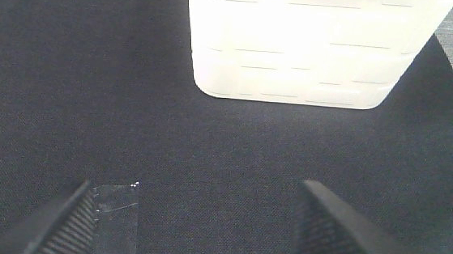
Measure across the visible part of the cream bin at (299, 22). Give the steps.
Actual span ≈ 20.1 cm
Edges: (190, 16), (445, 16)
Span in the image = 445 - 190 = 255 px
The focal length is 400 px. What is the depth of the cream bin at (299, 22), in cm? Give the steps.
Depth = focal length · actual span / span in the image = 400 · 20.1 / 255 = 31.5 cm
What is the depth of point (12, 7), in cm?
53.7
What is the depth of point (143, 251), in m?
0.347
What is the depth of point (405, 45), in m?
0.347
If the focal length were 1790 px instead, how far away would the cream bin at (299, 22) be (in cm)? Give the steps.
Depth = focal length · actual span / span in the image = 1790 · 20.1 / 255 = 141.1 cm
